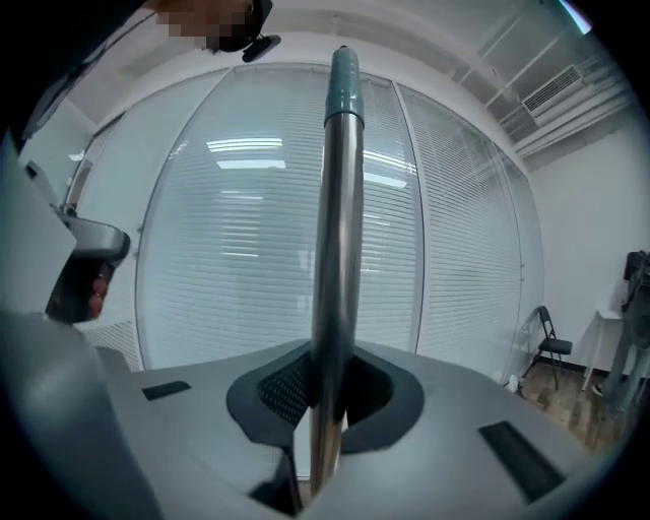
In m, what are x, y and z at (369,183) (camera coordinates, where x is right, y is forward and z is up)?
(0.146, 0.494, 0.278)

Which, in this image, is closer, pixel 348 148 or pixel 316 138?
pixel 348 148

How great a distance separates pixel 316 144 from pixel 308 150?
0.144 feet

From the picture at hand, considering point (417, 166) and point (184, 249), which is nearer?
point (184, 249)

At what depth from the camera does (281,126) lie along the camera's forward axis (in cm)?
47.0

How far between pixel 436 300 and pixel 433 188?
1.483 feet

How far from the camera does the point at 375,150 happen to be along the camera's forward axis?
1.676 ft

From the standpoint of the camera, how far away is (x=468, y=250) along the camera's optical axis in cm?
53.5

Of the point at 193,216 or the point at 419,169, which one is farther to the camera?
the point at 419,169

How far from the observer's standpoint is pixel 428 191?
1.714 ft

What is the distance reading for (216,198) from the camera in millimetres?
419

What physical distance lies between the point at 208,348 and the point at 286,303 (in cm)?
31.1

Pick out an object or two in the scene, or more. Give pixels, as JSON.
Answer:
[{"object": "folding chair", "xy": [549, 348]}, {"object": "handle", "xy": [334, 265]}]

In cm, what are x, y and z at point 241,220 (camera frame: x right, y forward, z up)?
(-26.6, 42.7, 12.8)

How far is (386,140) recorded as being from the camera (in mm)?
524

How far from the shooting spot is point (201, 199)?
41.1 centimetres

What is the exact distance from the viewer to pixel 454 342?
19.54 inches

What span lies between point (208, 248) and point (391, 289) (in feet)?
1.957
